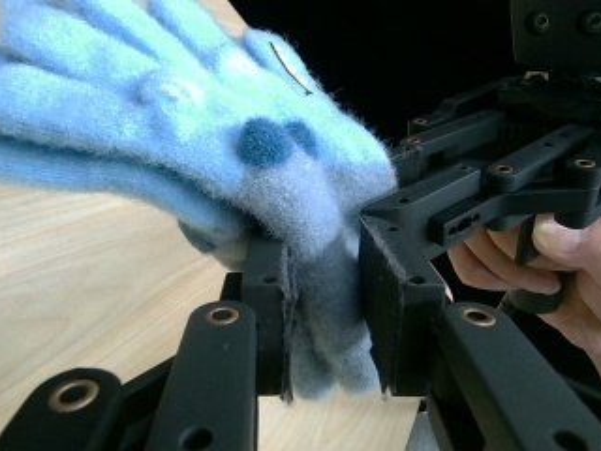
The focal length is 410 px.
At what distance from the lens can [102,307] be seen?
235 mm

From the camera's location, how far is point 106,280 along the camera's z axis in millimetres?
245

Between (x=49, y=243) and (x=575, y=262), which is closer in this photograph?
(x=575, y=262)

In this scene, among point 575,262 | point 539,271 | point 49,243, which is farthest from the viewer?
point 49,243

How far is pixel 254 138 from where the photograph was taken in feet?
0.300

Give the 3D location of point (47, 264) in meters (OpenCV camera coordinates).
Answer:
(-0.144, 0.022, 0.227)

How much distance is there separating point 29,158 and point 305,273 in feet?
0.200

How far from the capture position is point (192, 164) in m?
0.085

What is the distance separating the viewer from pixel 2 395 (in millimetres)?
183

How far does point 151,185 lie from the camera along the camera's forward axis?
0.086m

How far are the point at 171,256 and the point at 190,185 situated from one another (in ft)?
0.696

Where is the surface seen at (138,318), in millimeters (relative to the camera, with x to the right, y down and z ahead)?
(-100, 57, 246)

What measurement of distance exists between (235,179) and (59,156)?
35mm

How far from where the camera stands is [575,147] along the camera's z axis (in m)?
0.133

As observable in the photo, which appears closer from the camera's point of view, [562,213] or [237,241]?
[237,241]

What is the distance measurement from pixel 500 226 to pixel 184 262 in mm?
218

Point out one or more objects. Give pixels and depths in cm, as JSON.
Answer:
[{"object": "glove", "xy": [173, 130], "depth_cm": 8.3}]

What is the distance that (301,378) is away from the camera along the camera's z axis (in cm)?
10.1
